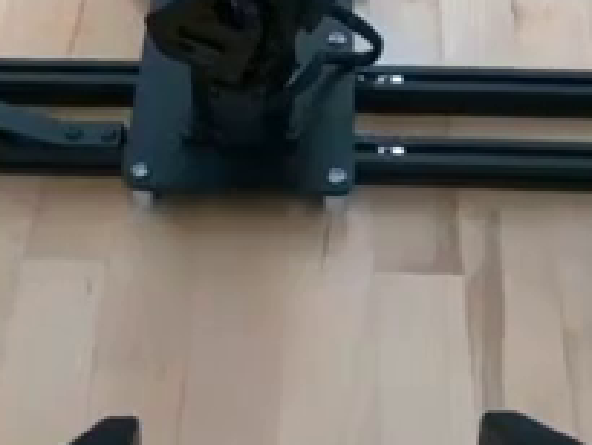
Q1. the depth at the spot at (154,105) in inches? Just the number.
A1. 20.8

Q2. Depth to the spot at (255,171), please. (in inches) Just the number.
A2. 19.9

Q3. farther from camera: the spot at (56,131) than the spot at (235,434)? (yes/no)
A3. yes

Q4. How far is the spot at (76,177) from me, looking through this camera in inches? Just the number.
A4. 21.0

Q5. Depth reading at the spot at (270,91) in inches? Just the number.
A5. 19.2

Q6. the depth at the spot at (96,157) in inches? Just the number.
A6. 20.5

